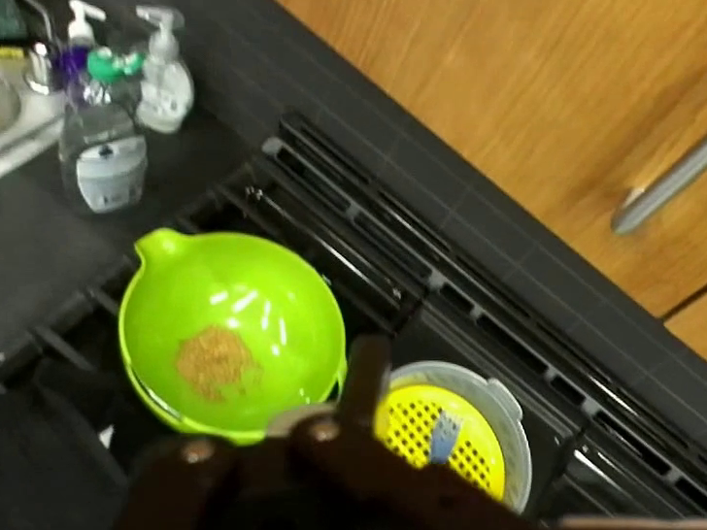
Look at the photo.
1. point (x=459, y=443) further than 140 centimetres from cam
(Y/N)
N
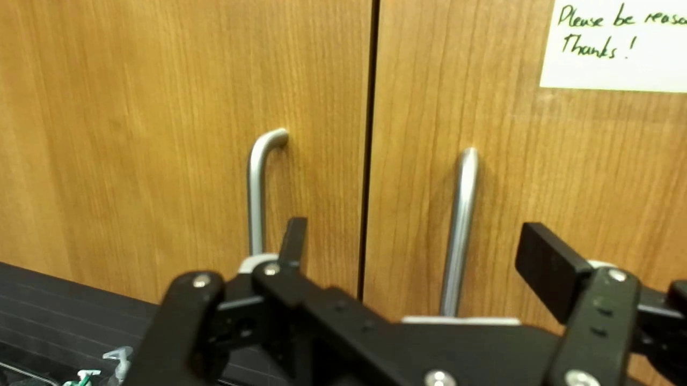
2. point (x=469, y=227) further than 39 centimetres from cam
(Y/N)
N
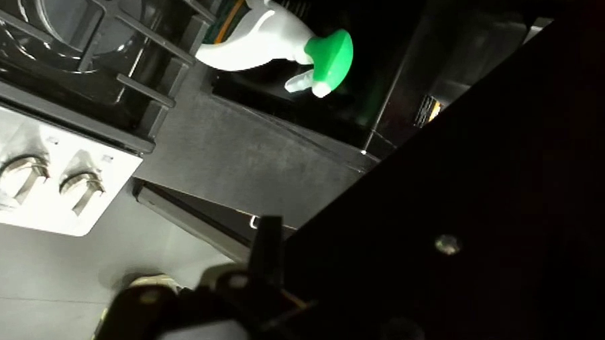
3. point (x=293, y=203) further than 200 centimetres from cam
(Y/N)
N
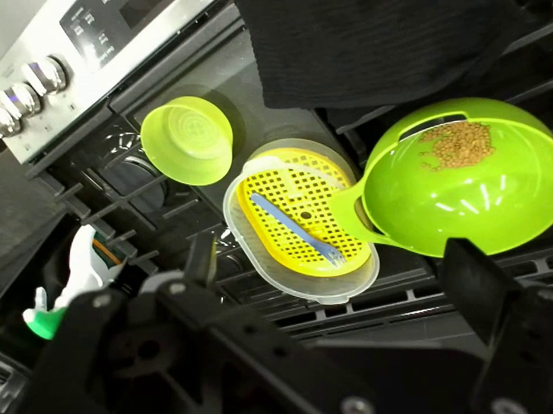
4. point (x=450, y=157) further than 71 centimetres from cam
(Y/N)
N
